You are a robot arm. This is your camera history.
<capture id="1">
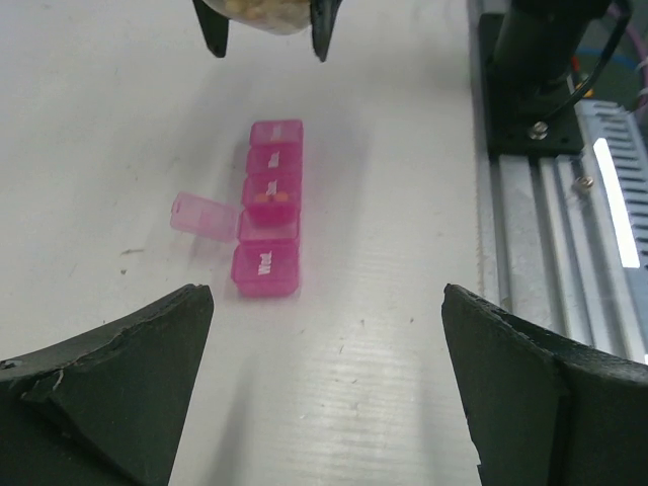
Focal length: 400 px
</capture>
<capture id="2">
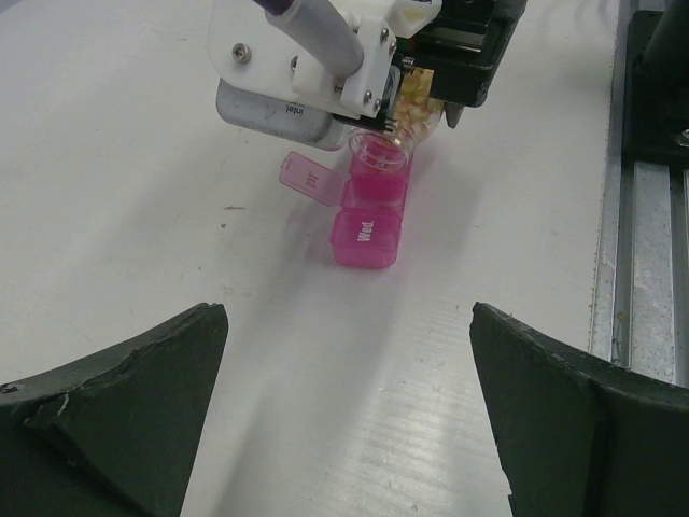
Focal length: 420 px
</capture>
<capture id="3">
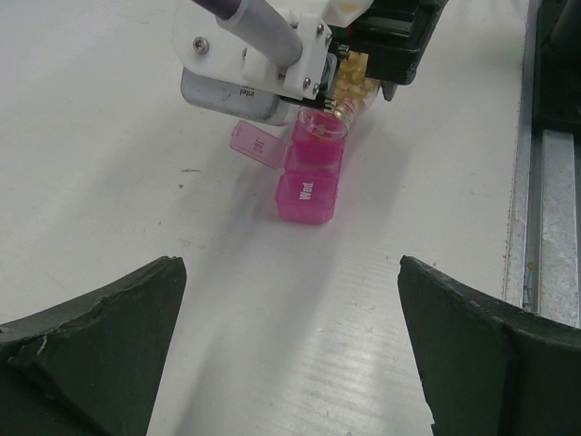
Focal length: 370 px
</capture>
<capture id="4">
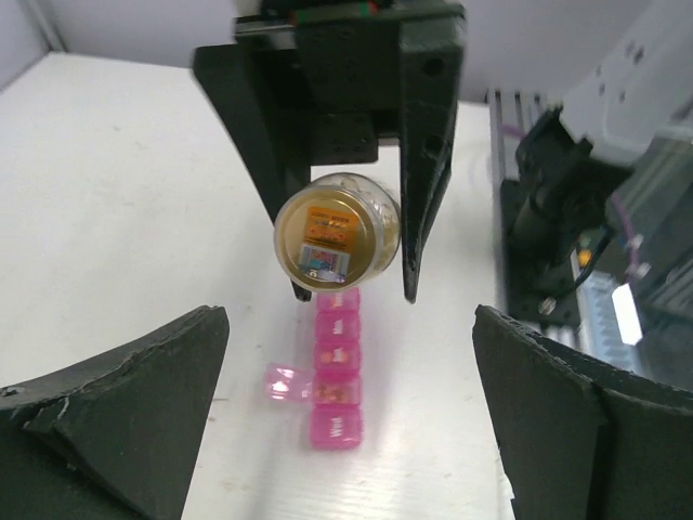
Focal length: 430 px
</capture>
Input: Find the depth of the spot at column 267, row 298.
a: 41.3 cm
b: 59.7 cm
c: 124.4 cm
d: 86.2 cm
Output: a: 41.3 cm
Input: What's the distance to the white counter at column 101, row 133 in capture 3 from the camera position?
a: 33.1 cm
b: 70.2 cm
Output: a: 33.1 cm
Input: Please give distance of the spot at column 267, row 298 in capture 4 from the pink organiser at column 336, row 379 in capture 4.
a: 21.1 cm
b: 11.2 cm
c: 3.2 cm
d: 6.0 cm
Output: b: 11.2 cm
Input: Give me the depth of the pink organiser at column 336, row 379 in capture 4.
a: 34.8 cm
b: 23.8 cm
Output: a: 34.8 cm
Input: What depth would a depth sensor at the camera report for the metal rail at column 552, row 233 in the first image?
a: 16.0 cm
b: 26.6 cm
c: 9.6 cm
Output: b: 26.6 cm
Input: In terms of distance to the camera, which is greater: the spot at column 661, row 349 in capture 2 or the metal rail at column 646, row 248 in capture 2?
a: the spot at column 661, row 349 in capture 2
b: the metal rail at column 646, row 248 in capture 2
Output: b: the metal rail at column 646, row 248 in capture 2
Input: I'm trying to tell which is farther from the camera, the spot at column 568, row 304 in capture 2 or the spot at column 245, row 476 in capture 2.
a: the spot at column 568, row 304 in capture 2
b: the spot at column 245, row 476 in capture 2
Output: a: the spot at column 568, row 304 in capture 2
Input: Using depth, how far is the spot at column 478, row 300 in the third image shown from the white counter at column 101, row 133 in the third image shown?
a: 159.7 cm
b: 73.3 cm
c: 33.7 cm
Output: c: 33.7 cm
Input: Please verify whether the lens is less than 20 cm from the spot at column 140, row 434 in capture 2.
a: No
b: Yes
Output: b: Yes
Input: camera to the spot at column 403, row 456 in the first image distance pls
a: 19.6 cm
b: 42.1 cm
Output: a: 19.6 cm
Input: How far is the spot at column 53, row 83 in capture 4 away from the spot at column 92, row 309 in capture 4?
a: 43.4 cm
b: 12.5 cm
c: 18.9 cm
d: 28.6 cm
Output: a: 43.4 cm
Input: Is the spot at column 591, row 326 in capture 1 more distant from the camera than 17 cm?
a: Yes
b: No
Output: a: Yes
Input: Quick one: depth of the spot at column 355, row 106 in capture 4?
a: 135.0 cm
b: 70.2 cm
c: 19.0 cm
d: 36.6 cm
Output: c: 19.0 cm
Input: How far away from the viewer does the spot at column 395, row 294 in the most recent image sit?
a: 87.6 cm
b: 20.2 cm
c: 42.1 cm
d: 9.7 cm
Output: c: 42.1 cm
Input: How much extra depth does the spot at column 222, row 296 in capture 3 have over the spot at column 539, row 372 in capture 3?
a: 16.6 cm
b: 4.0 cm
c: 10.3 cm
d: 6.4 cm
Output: a: 16.6 cm
